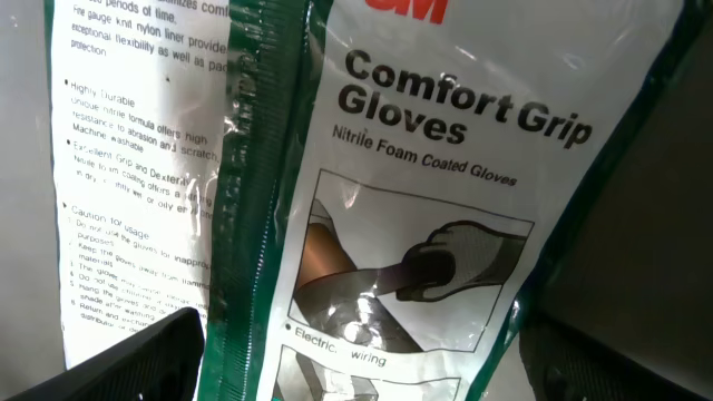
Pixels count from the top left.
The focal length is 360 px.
(1) In this picture, how far from the camera is the spot at pixel (292, 232)? No need to be exact.
Solution: 4 inches
(2) Which is nearer to the camera, would you say: the spot at pixel (86, 300) or the spot at pixel (572, 208)?
Solution: The spot at pixel (572, 208)
(3) Where along the depth axis is the spot at pixel (100, 258), counting from the camera? No need to be exact.
Solution: 4 inches
(4) Quick one: depth of the spot at pixel (614, 94)? No need to be exact.
Solution: 3 inches
(5) Camera distance of the spot at pixel (257, 294)? No need to be exact.
Solution: 4 inches
